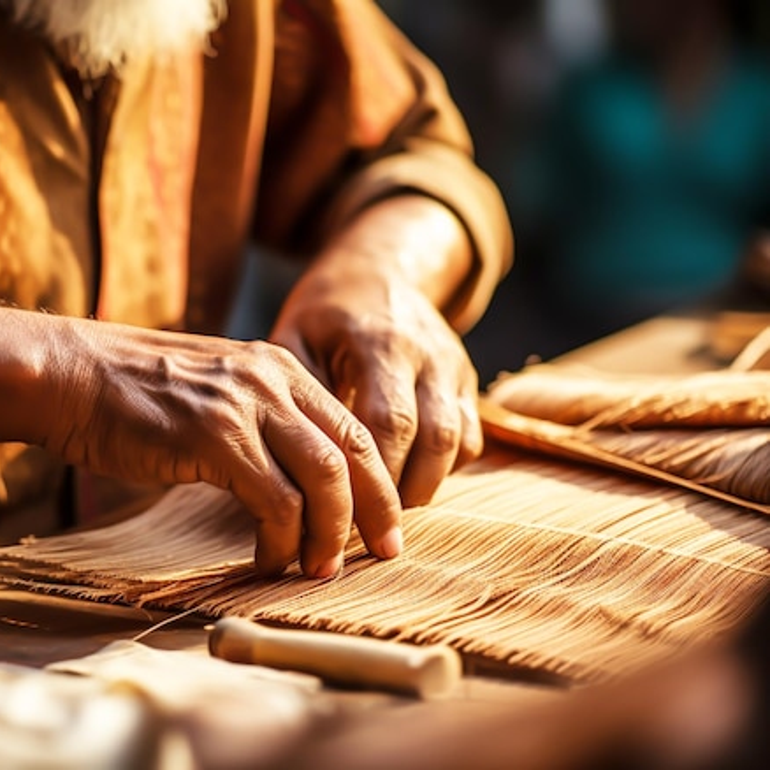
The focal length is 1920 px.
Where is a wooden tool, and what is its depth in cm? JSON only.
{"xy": [340, 658], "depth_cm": 83.5}
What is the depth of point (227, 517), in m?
1.082
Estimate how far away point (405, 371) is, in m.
1.115
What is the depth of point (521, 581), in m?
0.967
